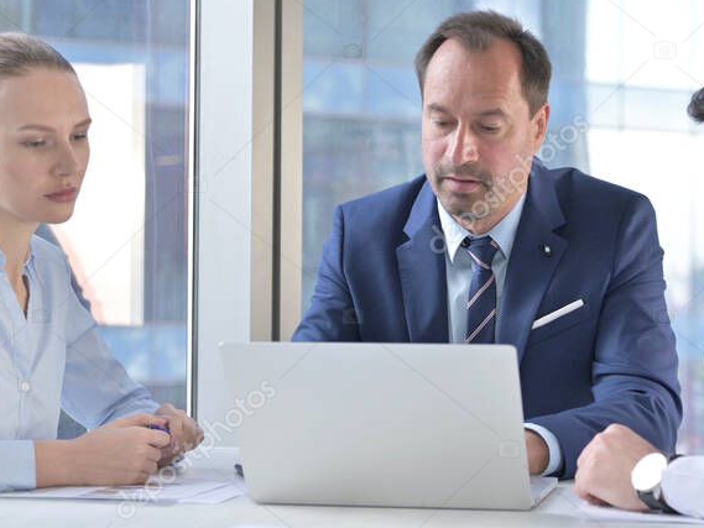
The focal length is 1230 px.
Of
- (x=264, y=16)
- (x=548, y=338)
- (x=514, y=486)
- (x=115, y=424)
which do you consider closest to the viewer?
(x=514, y=486)

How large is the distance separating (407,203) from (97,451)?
3.21ft

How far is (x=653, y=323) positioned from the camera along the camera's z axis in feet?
7.60

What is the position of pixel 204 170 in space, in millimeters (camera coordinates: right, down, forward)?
(-375, -241, 3188)

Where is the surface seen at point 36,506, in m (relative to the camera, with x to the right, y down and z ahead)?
(-0.43, 0.33, 1.71)

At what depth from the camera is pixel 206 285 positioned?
3216 mm

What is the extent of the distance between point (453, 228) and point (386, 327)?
24 centimetres

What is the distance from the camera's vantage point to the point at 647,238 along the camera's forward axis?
243 cm

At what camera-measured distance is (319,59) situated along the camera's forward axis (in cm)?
323

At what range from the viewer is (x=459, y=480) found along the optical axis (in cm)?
163

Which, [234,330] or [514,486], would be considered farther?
[234,330]

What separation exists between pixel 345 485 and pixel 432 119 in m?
1.06

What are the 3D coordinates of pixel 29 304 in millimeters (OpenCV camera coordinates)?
(-590, 75, 2310)

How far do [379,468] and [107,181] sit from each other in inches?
68.1

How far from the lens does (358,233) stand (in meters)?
2.58

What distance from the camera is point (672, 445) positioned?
217cm

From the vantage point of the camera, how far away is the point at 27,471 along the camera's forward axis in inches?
73.2

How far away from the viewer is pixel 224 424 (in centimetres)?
322

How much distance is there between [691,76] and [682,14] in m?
0.17

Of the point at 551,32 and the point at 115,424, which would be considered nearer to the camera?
the point at 115,424

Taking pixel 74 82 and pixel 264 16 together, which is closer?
pixel 74 82

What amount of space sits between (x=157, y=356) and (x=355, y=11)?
1039 mm

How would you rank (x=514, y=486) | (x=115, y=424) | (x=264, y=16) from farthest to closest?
(x=264, y=16) → (x=115, y=424) → (x=514, y=486)
